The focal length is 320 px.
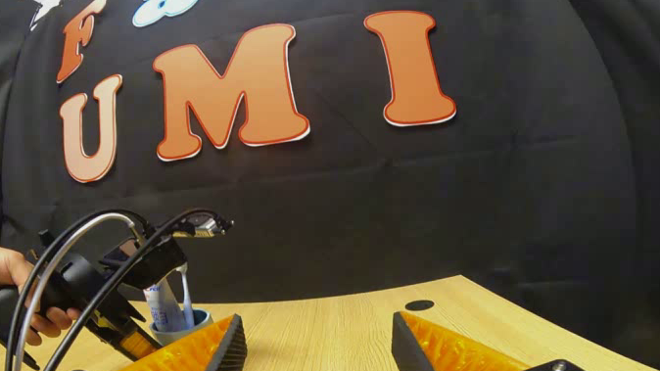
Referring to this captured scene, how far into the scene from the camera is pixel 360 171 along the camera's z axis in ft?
1.976

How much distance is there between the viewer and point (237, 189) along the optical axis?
63.8 cm

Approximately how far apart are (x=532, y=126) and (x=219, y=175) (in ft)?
2.215

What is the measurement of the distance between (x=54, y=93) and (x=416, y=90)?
114.6cm

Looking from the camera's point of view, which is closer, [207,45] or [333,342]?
[333,342]

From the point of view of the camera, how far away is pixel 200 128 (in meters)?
0.642

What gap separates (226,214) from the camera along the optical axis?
643 mm

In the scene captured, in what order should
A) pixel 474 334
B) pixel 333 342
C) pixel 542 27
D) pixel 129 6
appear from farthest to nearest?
pixel 129 6 > pixel 542 27 > pixel 333 342 > pixel 474 334

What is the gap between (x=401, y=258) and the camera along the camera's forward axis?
0.603 meters

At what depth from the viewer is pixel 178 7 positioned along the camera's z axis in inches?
26.01

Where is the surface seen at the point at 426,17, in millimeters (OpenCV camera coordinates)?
(216, -413, 570)

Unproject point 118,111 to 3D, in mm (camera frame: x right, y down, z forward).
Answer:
(-558, -227, 677)

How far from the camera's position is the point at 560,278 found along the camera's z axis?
0.546 meters

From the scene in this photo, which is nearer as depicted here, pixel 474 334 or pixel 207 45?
pixel 474 334

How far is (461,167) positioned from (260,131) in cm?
41.0

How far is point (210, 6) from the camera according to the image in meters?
0.645

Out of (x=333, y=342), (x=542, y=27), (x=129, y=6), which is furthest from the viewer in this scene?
(x=129, y=6)

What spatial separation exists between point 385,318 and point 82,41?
4.117ft

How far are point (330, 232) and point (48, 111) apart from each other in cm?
106.2

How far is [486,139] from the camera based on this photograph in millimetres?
564

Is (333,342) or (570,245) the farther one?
(570,245)

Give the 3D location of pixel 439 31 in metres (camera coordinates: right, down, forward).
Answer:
(0.238, -0.370, 0.567)

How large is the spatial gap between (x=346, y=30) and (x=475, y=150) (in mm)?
387
